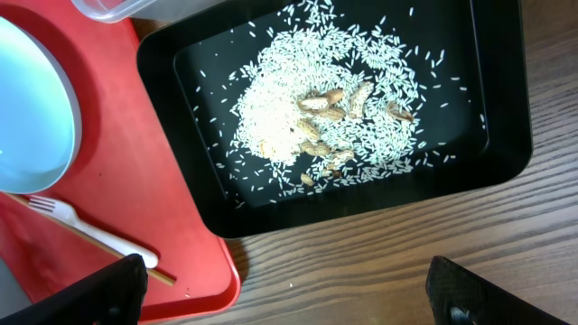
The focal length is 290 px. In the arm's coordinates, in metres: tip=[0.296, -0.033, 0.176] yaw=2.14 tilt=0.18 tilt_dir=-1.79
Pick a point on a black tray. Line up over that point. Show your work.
Black tray: pixel (472, 28)
Going straight down, the gripper lands at: (312, 143)
Error right in the picture ≈ 0.118 m
Error up in the picture ≈ 0.094 m
Picture right, in the arm's axes = (cos(yaw), sin(yaw)) = (cos(2.14), sin(2.14)) = (-0.539, 0.842)
Picture up, in the arm's axes = (-sin(yaw), cos(yaw)) = (-0.842, -0.539)
Move = error right × picture right + error up × picture up = 0.118 × (-0.539, 0.842) + 0.094 × (-0.842, -0.539) = (-0.143, 0.049) m
Target = tip + move = (0.296, -0.033) + (-0.143, 0.049) = (0.153, 0.016) m
Length of the move = √((-0.143)² + 0.049²) = 0.151 m
Lined up before the move (within 0.02 m)? 0.151 ≥ 0.02, so no
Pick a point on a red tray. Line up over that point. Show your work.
Red tray: pixel (123, 186)
Going straight down, the gripper lands at: (312, 143)
Error right in the picture ≈ -0.203 m
Error up in the picture ≈ -0.060 m
Picture right, in the arm's axes = (cos(yaw), sin(yaw)) = (cos(2.14), sin(2.14)) = (-0.539, 0.842)
Picture up, in the arm's axes = (-sin(yaw), cos(yaw)) = (-0.842, -0.539)
Move = error right × picture right + error up × picture up = -0.203 × (-0.539, 0.842) + (-0.060) × (-0.842, -0.539) = (0.160, -0.139) m
Target = tip + move = (0.296, -0.033) + (0.160, -0.139) = (0.456, -0.172) m
Length of the move = √(0.160² + (-0.139)²) = 0.212 m
Lined up before the move (within 0.02 m)? 0.212 ≥ 0.02, so no
